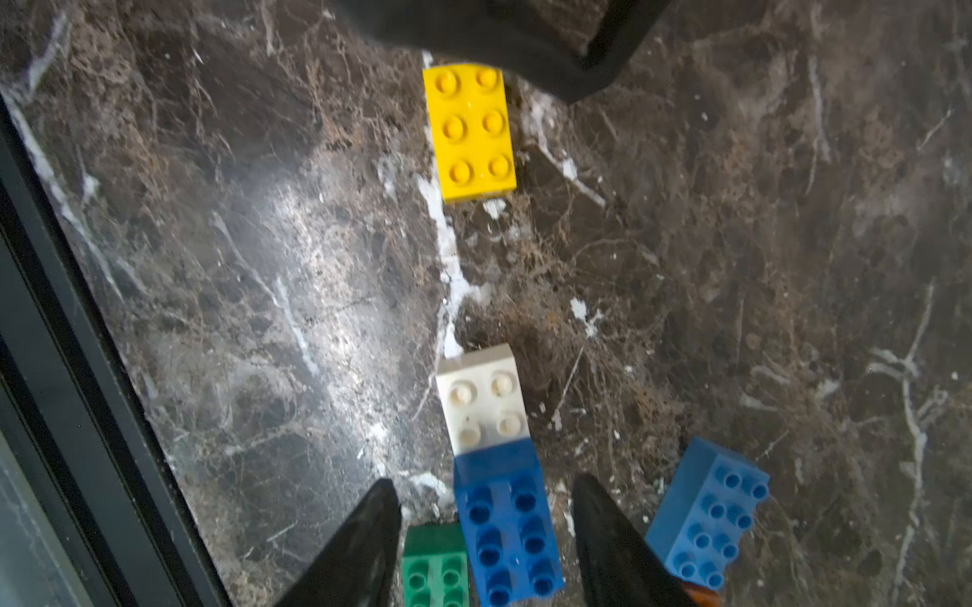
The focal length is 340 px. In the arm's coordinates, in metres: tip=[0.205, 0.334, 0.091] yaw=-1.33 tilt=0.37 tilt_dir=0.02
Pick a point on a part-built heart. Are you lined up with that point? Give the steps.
Part-built heart: pixel (484, 405)
Going straight down, the gripper lands at: (478, 431)
Offset right in the picture ≈ 0.003 m
Offset up in the picture ≈ 0.009 m
Picture right, in the arm's axes = (cos(yaw), sin(yaw)) = (cos(-1.33), sin(-1.33)) = (0.238, -0.971)
Picture up, in the arm's axes = (-sin(yaw), cos(yaw)) = (0.971, 0.238)
Move = offset right * picture right + offset up * picture up = 0.003 * (0.238, -0.971) + 0.009 * (0.971, 0.238) = (0.009, -0.001) m
Goal = tip + move = (0.205, 0.334) + (0.009, -0.001) = (0.214, 0.333) m
Length of the move = sqrt(0.009^2 + (-0.001)^2) = 0.009 m
Lined up (within 0.02 m)? 0.009 < 0.02, so yes
